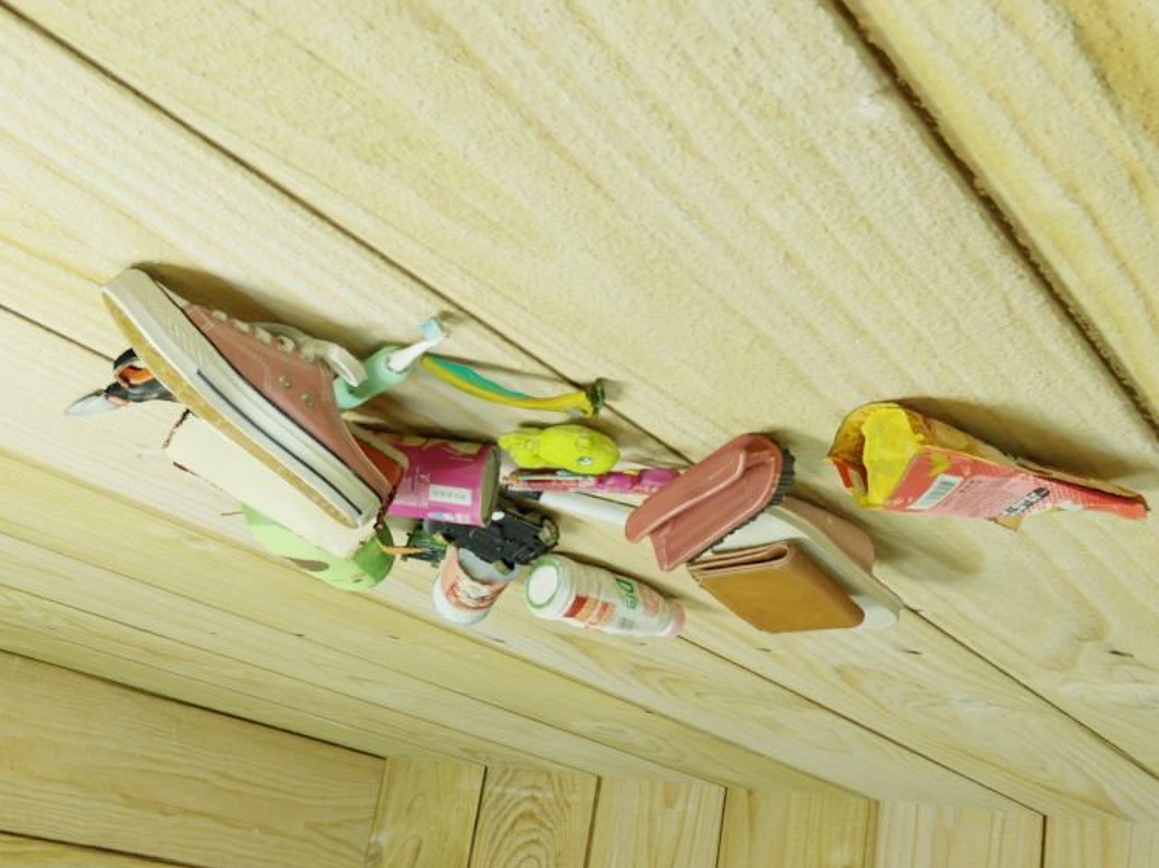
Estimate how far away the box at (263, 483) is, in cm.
107.7
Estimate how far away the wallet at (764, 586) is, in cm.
120.5
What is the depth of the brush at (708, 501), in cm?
107.5
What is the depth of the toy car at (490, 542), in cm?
131.6
